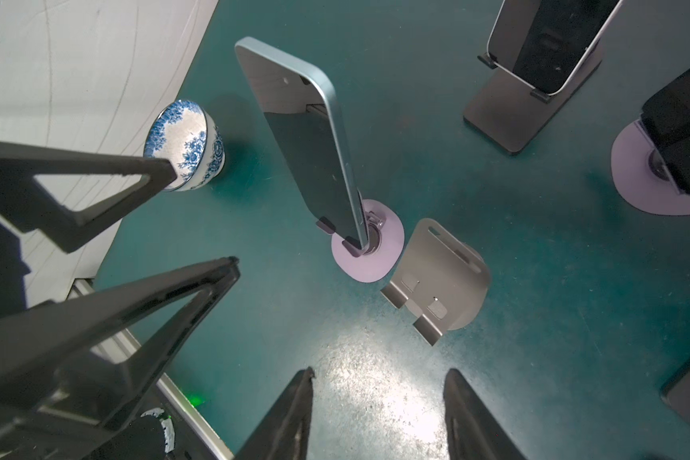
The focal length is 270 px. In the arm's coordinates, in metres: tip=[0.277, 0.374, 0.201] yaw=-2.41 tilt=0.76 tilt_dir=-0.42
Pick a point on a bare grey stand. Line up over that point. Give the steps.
Bare grey stand: at (440, 278)
Spot straight below the gripper: (433, 334)
Offset right in the image: about 0.011 m
Offset up in the image: about 0.038 m
Image right, in the arm's axes = (cos(yaw), sin(yaw)) = (cos(-2.41), sin(-2.41)) = (-0.744, -0.668)
Image up, in the arm's axes = (-sin(yaw), cos(yaw)) = (0.668, -0.744)
Move = offset right * image right + offset up * image up = 0.011 * (-0.744, -0.668) + 0.038 * (0.668, -0.744) = (0.017, -0.036) m
Goal = tip + move = (0.277, 0.374) + (0.017, -0.036) = (0.294, 0.338) m
Length of the move = sqrt(0.017^2 + (-0.036)^2) = 0.040 m
Lined up before the move (within 0.02 m)? 0.040 >= 0.02, so no
